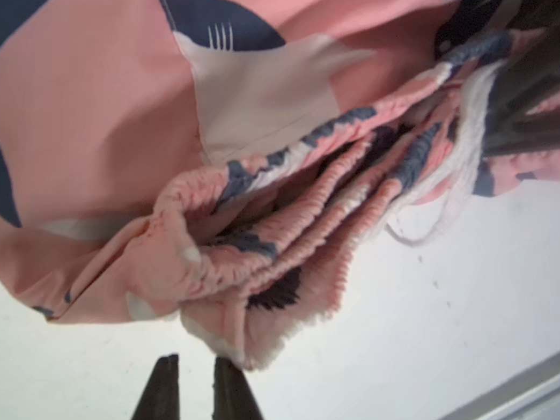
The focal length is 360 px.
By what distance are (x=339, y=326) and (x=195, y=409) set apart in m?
0.086

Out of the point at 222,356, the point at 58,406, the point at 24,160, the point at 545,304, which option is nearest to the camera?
the point at 222,356

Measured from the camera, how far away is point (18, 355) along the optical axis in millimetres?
153

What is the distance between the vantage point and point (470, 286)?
0.219m

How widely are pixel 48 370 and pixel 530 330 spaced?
0.260m

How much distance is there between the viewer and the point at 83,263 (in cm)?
13.0

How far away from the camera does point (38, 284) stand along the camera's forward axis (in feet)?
0.423

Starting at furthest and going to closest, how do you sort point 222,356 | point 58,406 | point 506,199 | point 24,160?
point 506,199 → point 58,406 → point 24,160 → point 222,356

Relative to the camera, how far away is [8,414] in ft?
0.535

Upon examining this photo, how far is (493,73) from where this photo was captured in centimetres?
12.2

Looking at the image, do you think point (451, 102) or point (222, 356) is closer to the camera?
point (222, 356)

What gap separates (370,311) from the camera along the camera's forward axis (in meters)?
0.205

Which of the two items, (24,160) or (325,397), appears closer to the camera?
(24,160)

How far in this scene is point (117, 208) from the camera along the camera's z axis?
0.450 feet

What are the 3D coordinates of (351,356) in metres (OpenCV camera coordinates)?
(0.034, 0.072, 0.214)

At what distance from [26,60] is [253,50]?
0.276 ft

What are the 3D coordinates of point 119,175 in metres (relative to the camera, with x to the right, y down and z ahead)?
(-0.063, -0.013, 0.132)

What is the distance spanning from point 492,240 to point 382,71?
0.109 m

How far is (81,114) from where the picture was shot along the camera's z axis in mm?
120

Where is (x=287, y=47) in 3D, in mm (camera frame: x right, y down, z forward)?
(2, -59, 137)

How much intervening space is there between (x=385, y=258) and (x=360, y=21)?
10.6 cm

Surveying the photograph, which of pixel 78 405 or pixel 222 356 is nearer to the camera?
pixel 222 356

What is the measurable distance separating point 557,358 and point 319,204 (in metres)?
0.223
